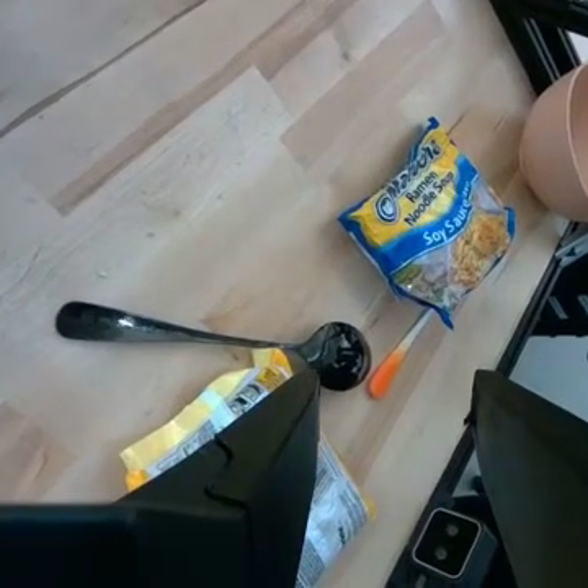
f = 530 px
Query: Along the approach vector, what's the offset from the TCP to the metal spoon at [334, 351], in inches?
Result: 8.6 in
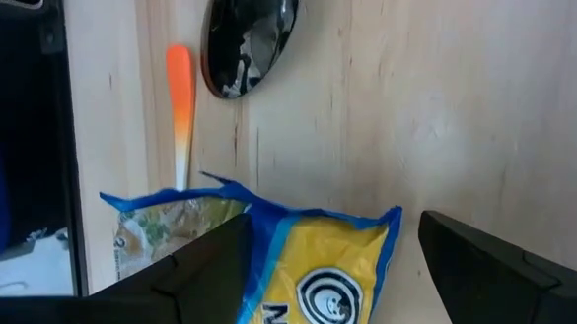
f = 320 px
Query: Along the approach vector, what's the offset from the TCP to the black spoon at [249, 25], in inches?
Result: 1.3 in
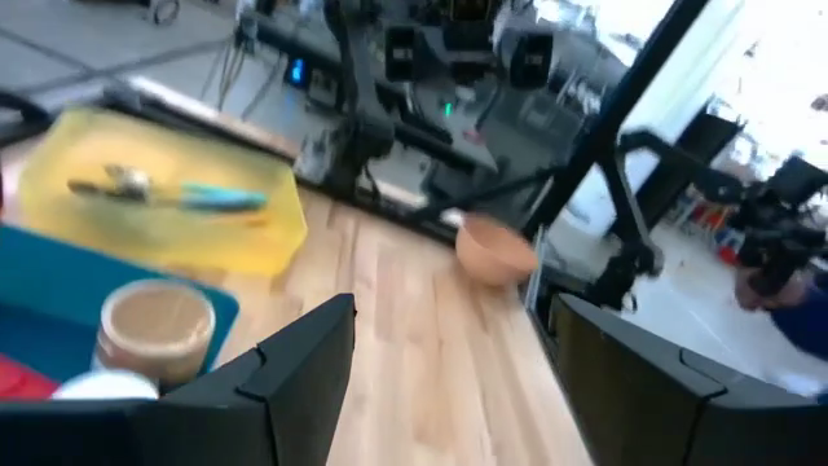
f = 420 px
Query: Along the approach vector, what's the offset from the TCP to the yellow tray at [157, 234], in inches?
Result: 11.5 in
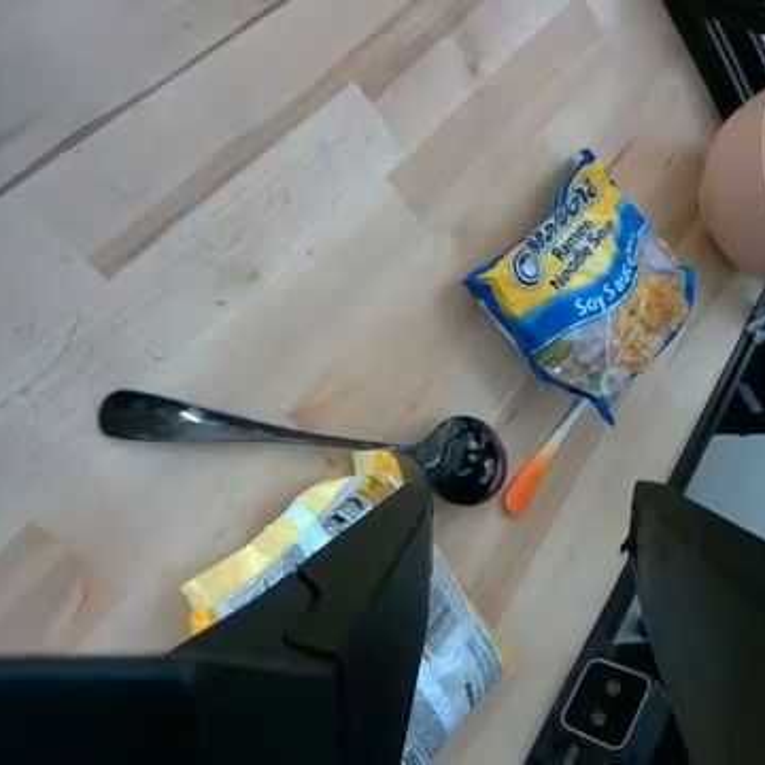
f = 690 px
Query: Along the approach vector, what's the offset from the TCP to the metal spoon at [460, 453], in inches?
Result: 8.6 in
